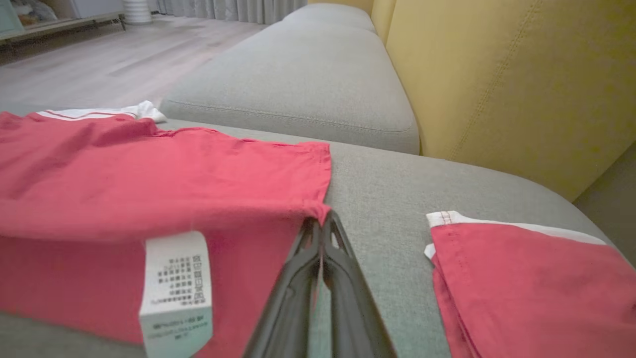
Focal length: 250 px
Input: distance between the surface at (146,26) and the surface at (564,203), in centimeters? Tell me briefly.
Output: roughly 347 cm
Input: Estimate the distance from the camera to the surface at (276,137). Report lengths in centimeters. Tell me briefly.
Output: Estimated at 33 cm.
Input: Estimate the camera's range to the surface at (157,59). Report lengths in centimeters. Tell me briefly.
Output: Somewhere near 167 cm.
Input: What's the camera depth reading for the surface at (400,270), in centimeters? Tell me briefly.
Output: About 18 cm from the camera.
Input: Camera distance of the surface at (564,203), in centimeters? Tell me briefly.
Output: Somewhere near 31 cm.
